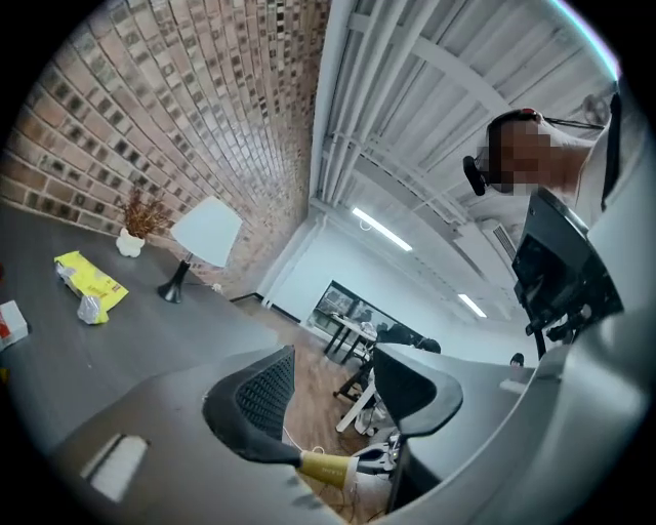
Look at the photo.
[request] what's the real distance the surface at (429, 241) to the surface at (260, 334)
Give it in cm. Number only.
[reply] 312.1
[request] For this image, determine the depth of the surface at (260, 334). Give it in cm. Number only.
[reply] 60.4
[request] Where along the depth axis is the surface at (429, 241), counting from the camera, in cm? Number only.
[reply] 269.4
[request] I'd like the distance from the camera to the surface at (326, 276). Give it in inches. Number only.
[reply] 137.8
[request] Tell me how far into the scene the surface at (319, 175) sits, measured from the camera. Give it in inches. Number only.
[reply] 100.9
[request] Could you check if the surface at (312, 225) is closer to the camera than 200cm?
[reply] no
